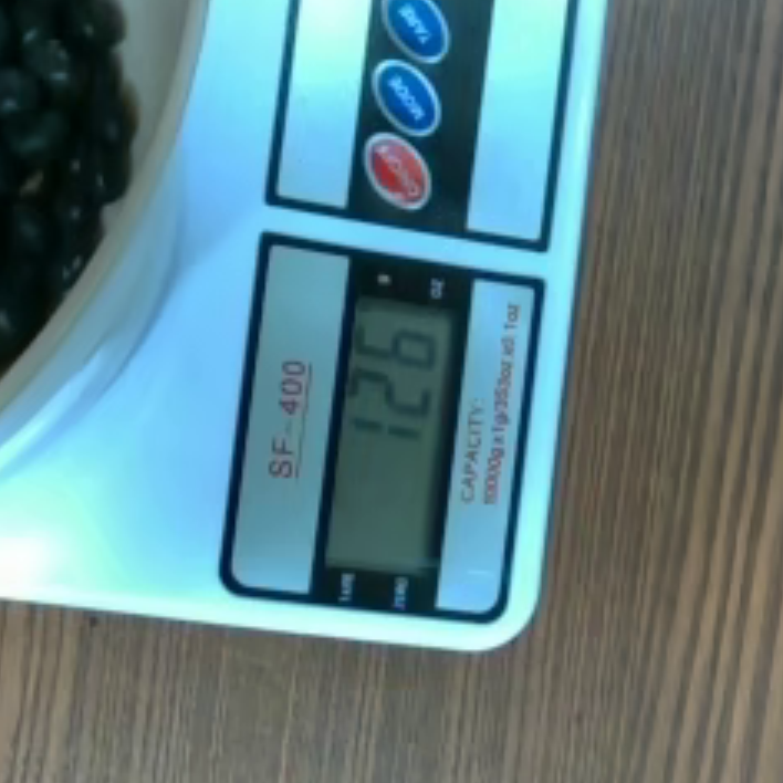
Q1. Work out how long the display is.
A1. Roughly 2.0 in.

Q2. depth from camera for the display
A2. Roughly 8.1 in.

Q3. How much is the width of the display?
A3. Roughly 0.8 in.

